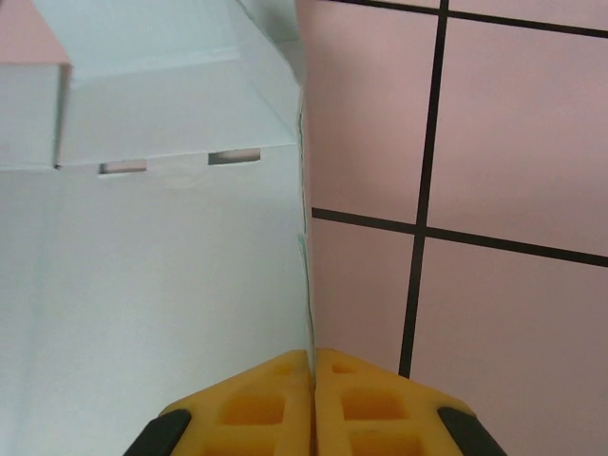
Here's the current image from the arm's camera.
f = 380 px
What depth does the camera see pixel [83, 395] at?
12.7 cm
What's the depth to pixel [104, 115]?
15.1 cm
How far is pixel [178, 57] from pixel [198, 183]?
5.6 cm
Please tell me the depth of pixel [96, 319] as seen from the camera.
13.3 cm
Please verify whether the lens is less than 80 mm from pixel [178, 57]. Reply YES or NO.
NO
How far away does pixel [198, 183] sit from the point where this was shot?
14.3 cm
